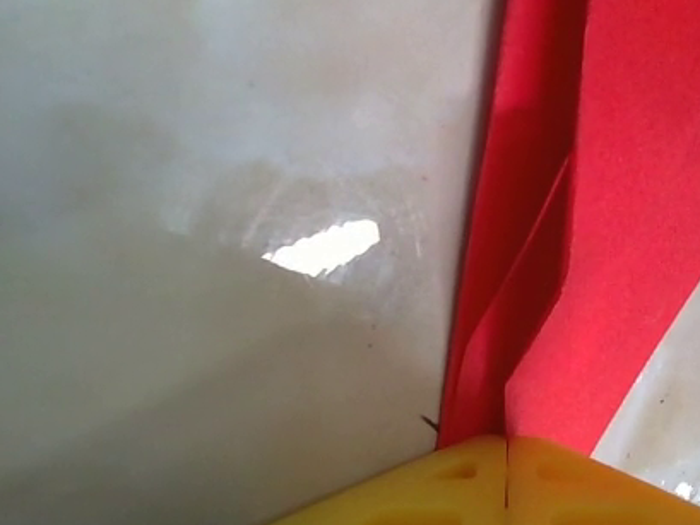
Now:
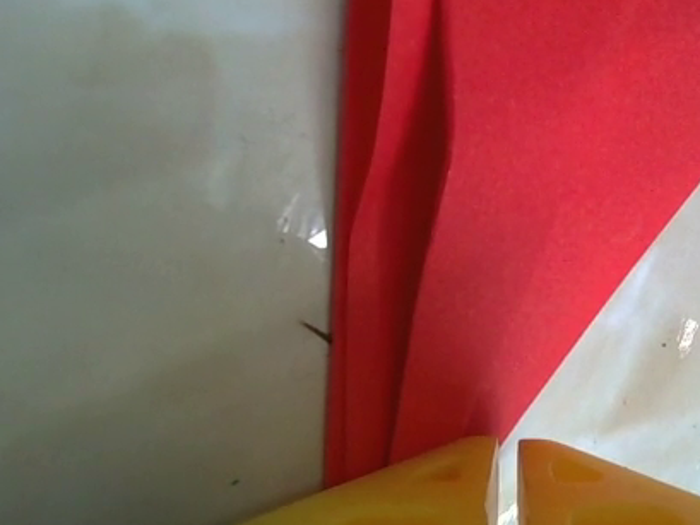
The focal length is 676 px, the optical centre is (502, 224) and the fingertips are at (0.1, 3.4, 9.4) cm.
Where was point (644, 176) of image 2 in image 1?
[670, 267]
